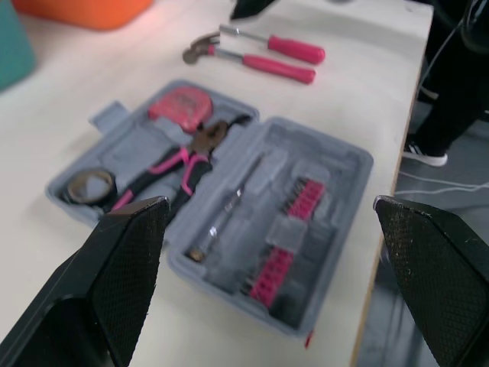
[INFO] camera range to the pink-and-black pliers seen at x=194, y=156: 29.8 centimeters.
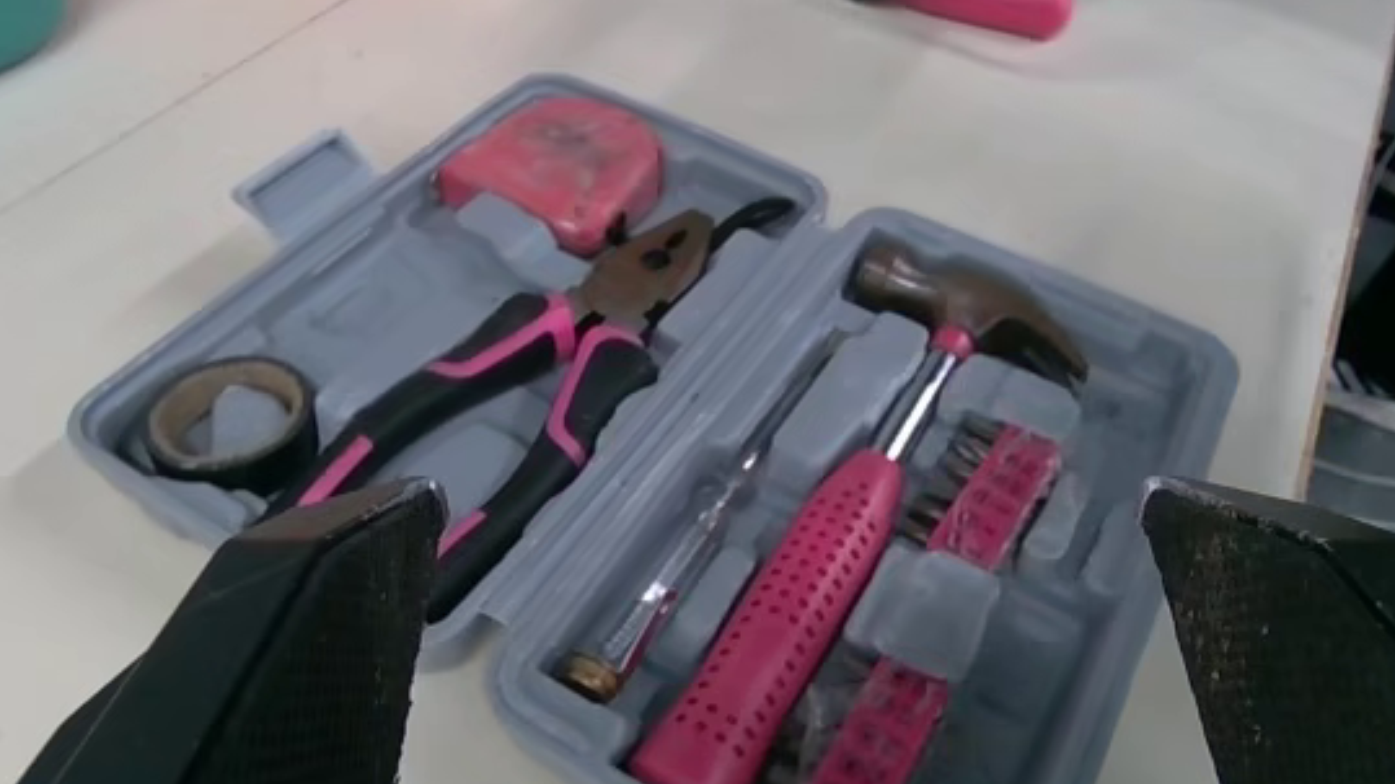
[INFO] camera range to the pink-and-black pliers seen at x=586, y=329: 29.5 centimeters.
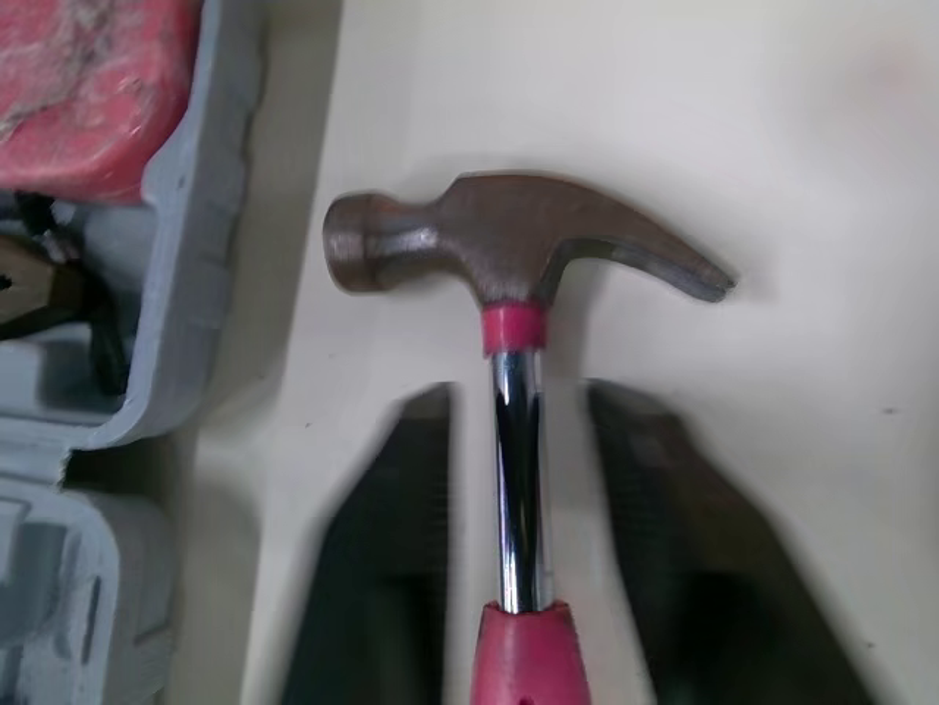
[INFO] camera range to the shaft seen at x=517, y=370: 9.5 centimeters.
